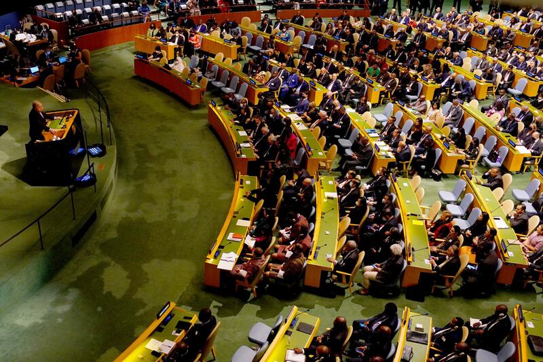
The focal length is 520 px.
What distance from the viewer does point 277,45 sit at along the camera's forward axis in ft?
74.8

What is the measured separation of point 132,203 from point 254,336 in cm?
547

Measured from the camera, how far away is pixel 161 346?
7836 millimetres

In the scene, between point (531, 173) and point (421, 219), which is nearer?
point (421, 219)

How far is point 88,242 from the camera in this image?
1109 cm

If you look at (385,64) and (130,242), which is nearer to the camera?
(130,242)

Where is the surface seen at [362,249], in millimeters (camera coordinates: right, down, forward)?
(1946, 1472, 11211)

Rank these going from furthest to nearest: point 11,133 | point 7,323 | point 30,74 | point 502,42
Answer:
point 502,42
point 30,74
point 11,133
point 7,323

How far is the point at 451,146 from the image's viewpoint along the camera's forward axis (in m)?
14.5

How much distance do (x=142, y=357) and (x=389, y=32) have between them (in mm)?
20162

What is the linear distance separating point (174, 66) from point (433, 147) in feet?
33.3

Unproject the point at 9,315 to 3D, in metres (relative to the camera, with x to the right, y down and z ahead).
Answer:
(-4.57, 2.34, 9.11)

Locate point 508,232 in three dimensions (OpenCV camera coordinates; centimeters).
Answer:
(504, 110, 1112)

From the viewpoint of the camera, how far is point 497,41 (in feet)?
81.4

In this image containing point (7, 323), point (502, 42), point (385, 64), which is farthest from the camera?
point (502, 42)

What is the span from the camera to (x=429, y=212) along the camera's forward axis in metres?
11.8

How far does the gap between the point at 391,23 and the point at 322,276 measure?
19120 millimetres

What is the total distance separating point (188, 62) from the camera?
21.5 m

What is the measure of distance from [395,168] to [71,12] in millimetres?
17264

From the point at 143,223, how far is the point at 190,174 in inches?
96.2

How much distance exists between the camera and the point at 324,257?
10.1m

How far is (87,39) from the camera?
71.2 feet

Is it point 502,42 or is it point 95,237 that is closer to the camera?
point 95,237
